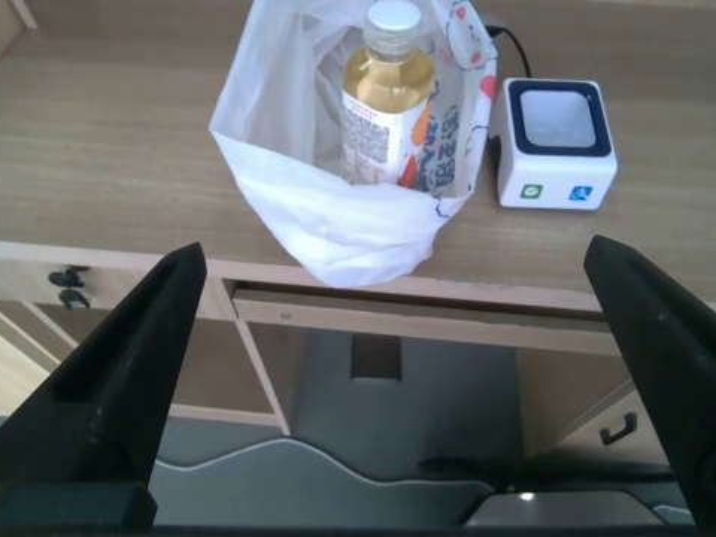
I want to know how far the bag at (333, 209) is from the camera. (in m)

0.361

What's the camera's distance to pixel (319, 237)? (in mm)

370

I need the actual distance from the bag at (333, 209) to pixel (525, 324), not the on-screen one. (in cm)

26.1

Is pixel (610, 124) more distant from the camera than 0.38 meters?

Yes.

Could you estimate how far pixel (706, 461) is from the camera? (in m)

0.085

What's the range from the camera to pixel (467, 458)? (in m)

1.000

